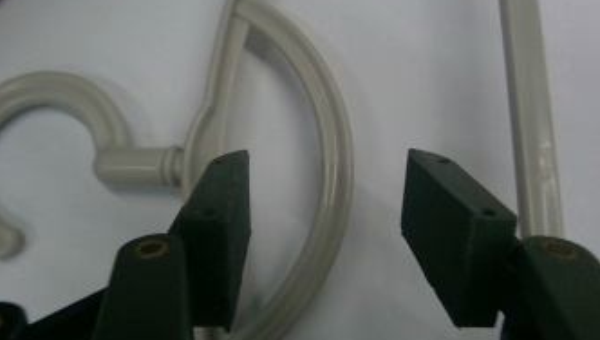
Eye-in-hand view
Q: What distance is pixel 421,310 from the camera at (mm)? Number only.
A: 128
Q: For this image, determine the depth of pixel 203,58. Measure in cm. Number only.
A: 14.2
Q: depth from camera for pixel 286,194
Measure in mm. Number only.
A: 134
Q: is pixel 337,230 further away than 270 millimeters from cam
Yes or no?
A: No
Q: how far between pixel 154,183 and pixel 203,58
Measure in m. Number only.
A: 0.049
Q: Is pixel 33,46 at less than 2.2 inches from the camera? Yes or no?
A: No
